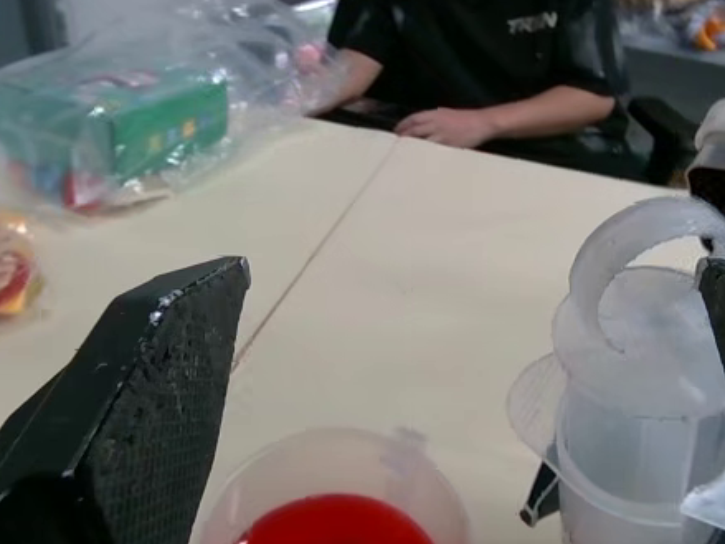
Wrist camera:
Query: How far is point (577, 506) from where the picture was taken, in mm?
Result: 165 millimetres.
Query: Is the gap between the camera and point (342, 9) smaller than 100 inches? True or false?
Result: True.
